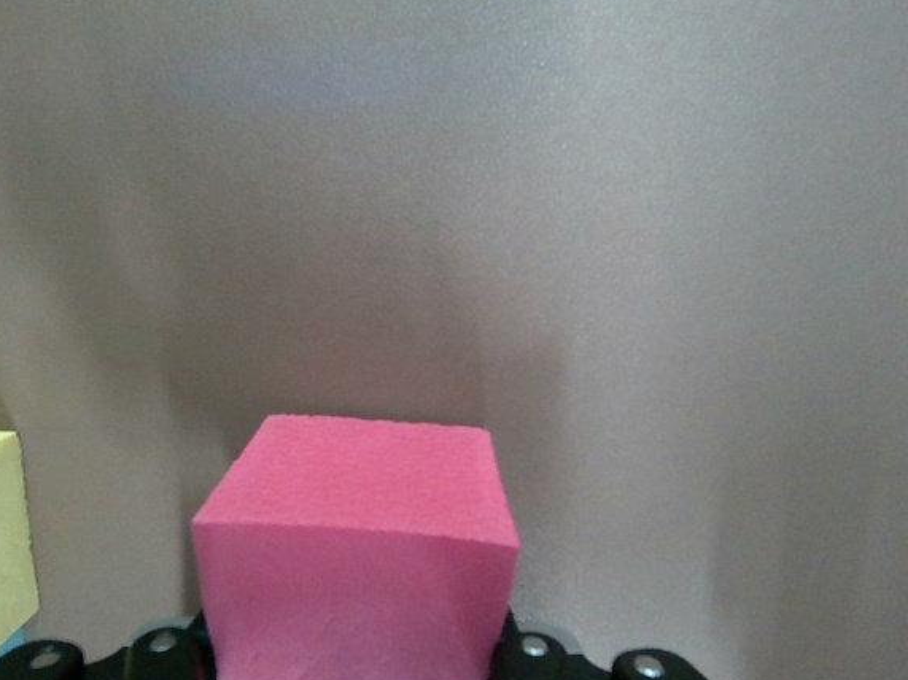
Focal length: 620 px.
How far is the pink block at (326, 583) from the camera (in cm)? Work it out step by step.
Real size ≈ 5.6 cm
Endpoints: (201, 583), (511, 583)
Apparent size = 511 - 201 = 310 px
Depth = focal length × real size / apparent size = 620 × 5.6 / 310 = 11.2 cm
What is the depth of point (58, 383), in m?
0.172
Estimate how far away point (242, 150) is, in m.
0.156
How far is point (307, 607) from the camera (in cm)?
11.3
